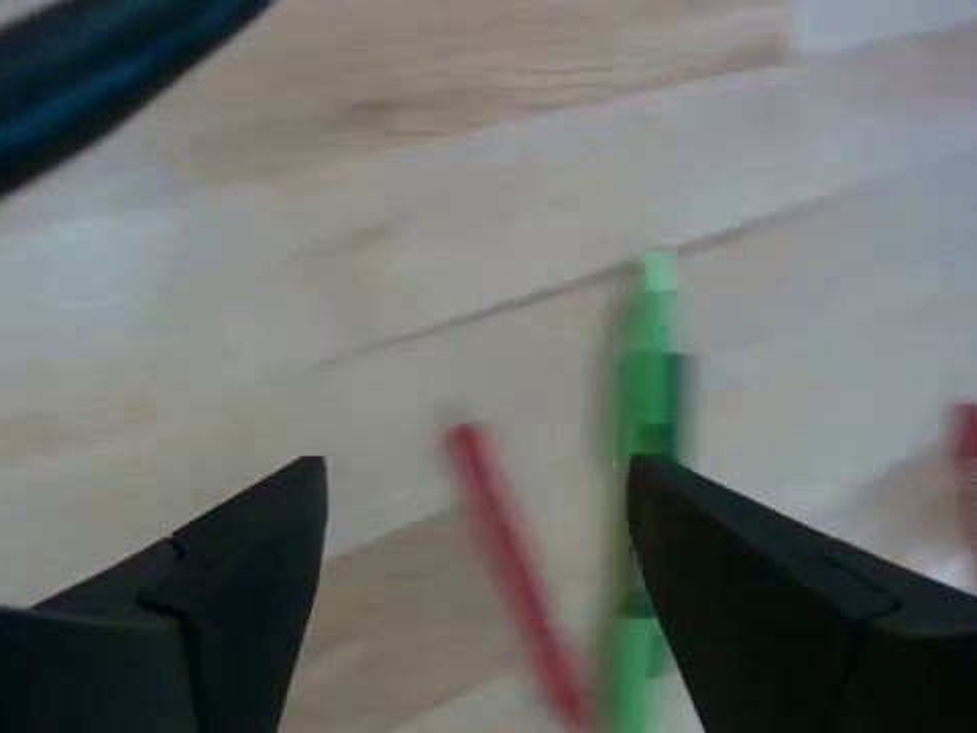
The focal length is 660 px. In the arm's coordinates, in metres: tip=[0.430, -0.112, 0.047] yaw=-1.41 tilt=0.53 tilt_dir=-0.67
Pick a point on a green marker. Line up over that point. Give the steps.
Green marker: pixel (648, 408)
Where the gripper would land: (380, 453)
Gap right in the picture ≈ 0.072 m
Gap up in the picture ≈ 0.010 m
Picture right, in the arm's axes = (cos(yaw), sin(yaw)) = (cos(-1.41), sin(-1.41)) = (0.160, -0.987)
Picture up, in the arm's axes = (-sin(yaw), cos(yaw)) = (0.987, 0.160)
Move = gap right × picture right + gap up × picture up = 0.072 × (0.160, -0.987) + 0.010 × (0.987, 0.160) = (0.021, -0.069) m
Target = tip + move = (0.430, -0.112) + (0.021, -0.069) = (0.451, -0.181) m
Distance to move = √(0.021² + (-0.069)²) = 0.072 m
Lined up to begin with (within 0.02 m)? 0.072 ≥ 0.02, so no
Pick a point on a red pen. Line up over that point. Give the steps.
Red pen: pixel (499, 550)
Where the gripper would land: (380, 453)
Gap right in the picture ≈ 0.030 m
Gap up in the picture ≈ -0.026 m
Picture right, in the arm's axes = (cos(yaw), sin(yaw)) = (cos(-1.41), sin(-1.41)) = (0.160, -0.987)
Picture up, in the arm's axes = (-sin(yaw), cos(yaw)) = (0.987, 0.160)
Move = gap right × picture right + gap up × picture up = 0.030 × (0.160, -0.987) + (-0.026) × (0.987, 0.160) = (-0.021, -0.034) m
Target = tip + move = (0.430, -0.112) + (-0.021, -0.034) = (0.409, -0.146) m
Distance to move = √((-0.021)² + (-0.034)²) = 0.040 m
Lined up to begin with (within 0.02 m)? 0.040 ≥ 0.02, so no
